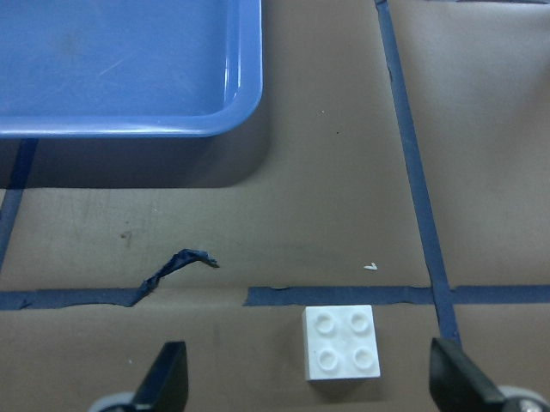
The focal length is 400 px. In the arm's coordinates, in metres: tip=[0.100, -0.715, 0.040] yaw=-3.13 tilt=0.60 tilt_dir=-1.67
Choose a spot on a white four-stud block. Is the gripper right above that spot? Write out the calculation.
White four-stud block: at (339, 332)
Spot straight below the gripper: (297, 364)
Error right in the picture ≈ 0.017 m
Error up in the picture ≈ 0.011 m
Picture right, in the arm's axes = (cos(yaw), sin(yaw)) = (cos(-3.13), sin(-3.13)) = (-1.000, -0.012)
Picture up, in the arm's axes = (-sin(yaw), cos(yaw)) = (0.012, -1.000)
Move = error right × picture right + error up × picture up = 0.017 × (-1.000, -0.012) + 0.011 × (0.012, -1.000) = (-0.017, -0.011) m
Target = tip + move = (0.100, -0.715) + (-0.017, -0.011) = (0.083, -0.726) m
Length of the move = √((-0.017)² + (-0.011)²) = 0.02025 m
Lined up (within 0.02 m)? 0.02025 ≥ 0.02, so no
